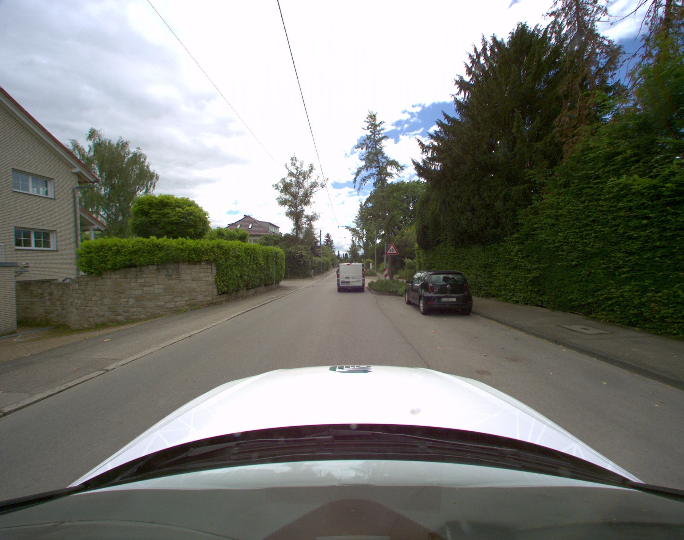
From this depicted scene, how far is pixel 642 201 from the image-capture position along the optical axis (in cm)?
488

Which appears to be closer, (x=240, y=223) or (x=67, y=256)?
(x=67, y=256)

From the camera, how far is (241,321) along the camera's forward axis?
26.6 ft

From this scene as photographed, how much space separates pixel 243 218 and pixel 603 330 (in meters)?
49.3

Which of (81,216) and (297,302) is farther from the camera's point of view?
(81,216)

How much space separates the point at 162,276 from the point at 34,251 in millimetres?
11903

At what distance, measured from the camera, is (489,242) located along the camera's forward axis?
10960 mm

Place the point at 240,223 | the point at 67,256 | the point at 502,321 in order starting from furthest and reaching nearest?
1. the point at 240,223
2. the point at 67,256
3. the point at 502,321

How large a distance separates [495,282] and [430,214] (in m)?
7.04

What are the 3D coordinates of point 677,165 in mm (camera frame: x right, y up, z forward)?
(6068, 1874, 4702)

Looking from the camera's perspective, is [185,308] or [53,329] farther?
[53,329]

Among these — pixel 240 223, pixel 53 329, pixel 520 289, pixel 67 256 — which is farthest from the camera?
pixel 240 223

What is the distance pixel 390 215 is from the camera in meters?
15.2

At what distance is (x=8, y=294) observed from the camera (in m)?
11.2

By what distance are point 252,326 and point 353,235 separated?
35744mm

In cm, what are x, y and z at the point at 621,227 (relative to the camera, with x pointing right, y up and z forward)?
(590, 86, 549)

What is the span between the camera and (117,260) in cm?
927

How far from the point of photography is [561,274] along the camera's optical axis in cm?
721

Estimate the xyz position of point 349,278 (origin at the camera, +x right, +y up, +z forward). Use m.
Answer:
(0.17, -0.64, 16.48)

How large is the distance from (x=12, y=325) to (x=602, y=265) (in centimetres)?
2162

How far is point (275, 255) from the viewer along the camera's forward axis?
19.4 m

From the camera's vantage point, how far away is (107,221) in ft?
116

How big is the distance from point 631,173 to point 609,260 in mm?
1836
